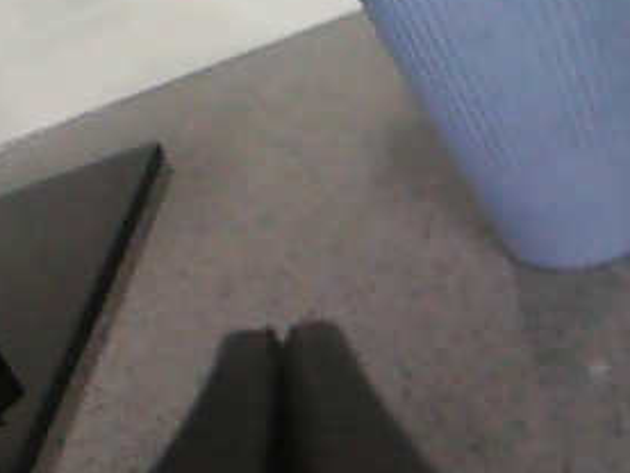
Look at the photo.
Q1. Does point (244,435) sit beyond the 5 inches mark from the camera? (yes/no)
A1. No.

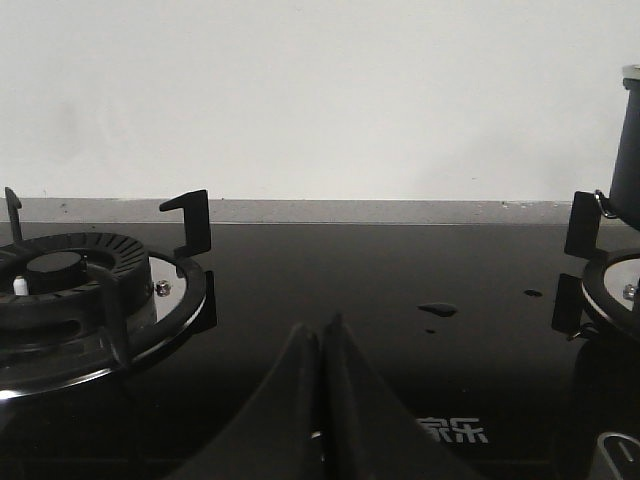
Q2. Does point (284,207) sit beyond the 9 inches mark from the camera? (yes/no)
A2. Yes.

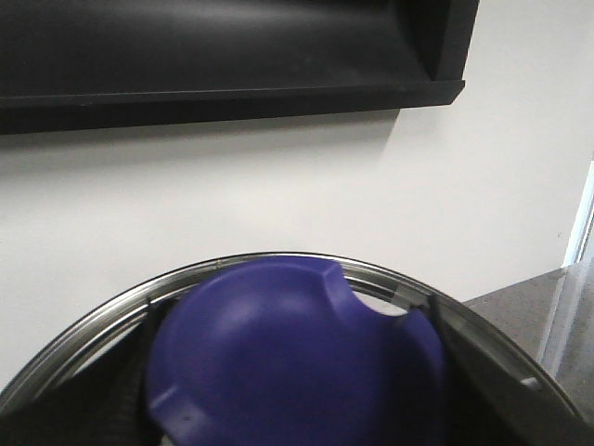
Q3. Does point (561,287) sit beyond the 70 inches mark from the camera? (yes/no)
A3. No.

